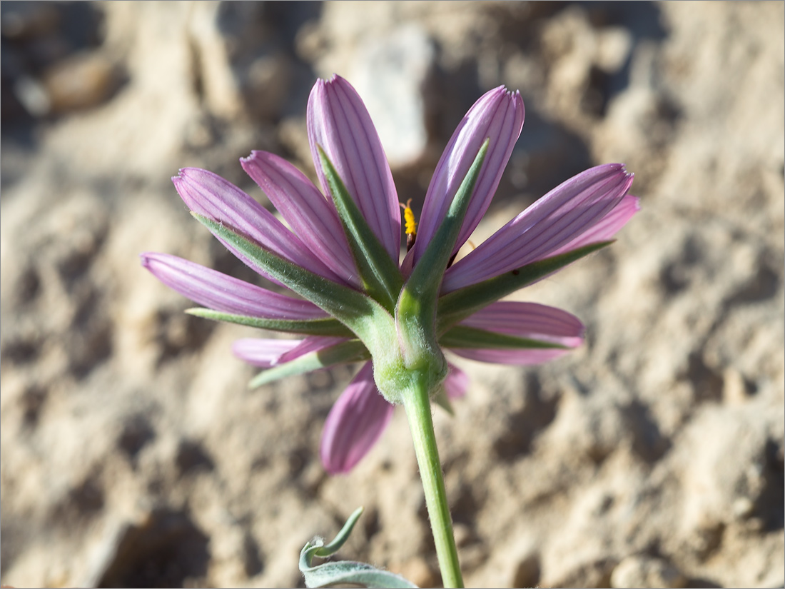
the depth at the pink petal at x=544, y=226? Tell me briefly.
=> It's 8.5 centimeters away.
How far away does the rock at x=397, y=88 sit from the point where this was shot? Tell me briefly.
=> Approximately 14.0 centimeters.
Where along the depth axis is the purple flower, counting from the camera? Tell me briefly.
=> That's 8.4 centimeters.
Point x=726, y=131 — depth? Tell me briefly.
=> The camera is 13.4 centimeters from point x=726, y=131.
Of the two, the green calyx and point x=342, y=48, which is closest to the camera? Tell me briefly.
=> I'd say the green calyx.
